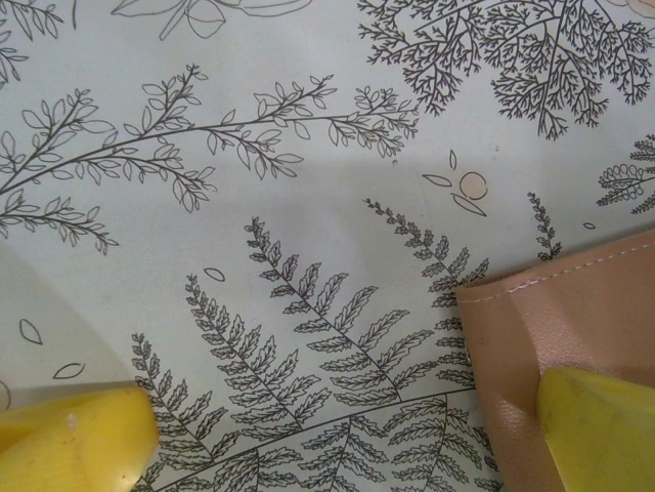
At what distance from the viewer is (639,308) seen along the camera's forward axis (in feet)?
0.32

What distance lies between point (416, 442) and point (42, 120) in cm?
11.8

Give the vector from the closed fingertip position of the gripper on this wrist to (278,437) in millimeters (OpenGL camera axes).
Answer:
(-14, -11, 0)

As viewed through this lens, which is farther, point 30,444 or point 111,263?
point 111,263

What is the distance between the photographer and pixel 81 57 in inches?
3.69

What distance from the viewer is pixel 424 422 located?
9.8 centimetres

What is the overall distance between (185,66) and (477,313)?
91mm

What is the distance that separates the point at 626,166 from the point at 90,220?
13.8cm

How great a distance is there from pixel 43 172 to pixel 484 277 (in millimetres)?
109

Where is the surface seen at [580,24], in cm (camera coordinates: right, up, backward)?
(6.8, 6.1, -10.8)

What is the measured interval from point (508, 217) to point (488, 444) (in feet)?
0.19

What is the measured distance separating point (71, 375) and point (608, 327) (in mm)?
126

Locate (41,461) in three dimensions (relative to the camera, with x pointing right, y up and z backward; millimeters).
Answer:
(-47, -35, -65)

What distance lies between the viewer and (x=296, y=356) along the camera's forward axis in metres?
0.10

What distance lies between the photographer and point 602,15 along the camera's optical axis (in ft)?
0.36

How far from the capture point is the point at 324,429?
0.10m

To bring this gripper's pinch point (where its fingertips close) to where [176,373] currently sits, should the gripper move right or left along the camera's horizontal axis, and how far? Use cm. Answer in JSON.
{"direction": "left", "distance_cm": 3.8}

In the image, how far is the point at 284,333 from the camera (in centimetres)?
9.6

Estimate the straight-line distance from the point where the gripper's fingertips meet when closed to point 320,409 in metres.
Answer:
0.007

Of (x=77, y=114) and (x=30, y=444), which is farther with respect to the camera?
(x=77, y=114)

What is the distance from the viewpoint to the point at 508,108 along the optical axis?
4.11 inches

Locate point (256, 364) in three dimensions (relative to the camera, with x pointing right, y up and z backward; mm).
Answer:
(-18, -28, -94)

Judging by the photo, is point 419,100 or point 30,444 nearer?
point 30,444

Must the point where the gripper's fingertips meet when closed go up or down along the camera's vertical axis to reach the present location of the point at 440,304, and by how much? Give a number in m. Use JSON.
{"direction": "up", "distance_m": 0.020}

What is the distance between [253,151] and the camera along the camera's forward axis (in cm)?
9.7
